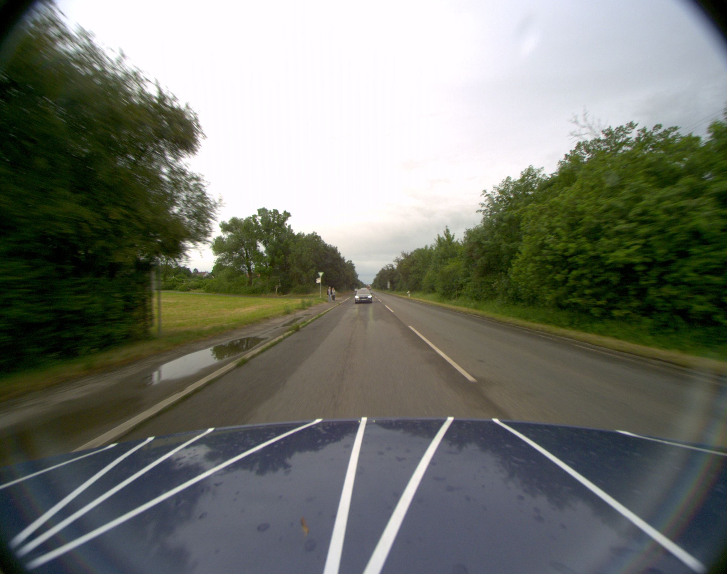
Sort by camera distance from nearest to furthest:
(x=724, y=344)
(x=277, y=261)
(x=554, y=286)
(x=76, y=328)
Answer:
(x=76, y=328) < (x=724, y=344) < (x=554, y=286) < (x=277, y=261)

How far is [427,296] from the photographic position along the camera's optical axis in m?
34.3

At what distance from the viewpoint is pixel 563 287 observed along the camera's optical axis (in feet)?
32.5

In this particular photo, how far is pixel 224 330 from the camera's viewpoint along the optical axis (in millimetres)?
9913

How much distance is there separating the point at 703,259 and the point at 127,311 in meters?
14.8

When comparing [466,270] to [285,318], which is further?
[466,270]

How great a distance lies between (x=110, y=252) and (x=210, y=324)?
26.0 ft

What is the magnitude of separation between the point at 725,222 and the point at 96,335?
50.8ft

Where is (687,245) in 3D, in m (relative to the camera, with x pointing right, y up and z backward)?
(8.64, 1.20, -6.85)

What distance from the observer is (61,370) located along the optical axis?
5092 millimetres

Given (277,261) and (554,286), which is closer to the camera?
(554,286)

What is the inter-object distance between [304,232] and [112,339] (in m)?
56.9

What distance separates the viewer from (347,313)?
56.3ft

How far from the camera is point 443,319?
1364 centimetres

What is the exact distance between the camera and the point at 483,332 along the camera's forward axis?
9.61 meters

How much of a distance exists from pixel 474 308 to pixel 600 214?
10.5 metres

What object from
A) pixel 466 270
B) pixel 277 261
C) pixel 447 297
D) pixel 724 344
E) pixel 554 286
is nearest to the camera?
pixel 724 344

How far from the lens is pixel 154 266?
7.75 meters

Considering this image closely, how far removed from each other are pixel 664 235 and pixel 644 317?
8.71ft

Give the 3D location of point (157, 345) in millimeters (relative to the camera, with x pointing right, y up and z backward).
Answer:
(-5858, -1564, -7207)

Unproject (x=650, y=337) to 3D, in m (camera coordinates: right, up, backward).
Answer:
(8.73, -1.45, -7.81)

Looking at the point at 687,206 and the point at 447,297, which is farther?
the point at 447,297

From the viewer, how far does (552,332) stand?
8820 mm
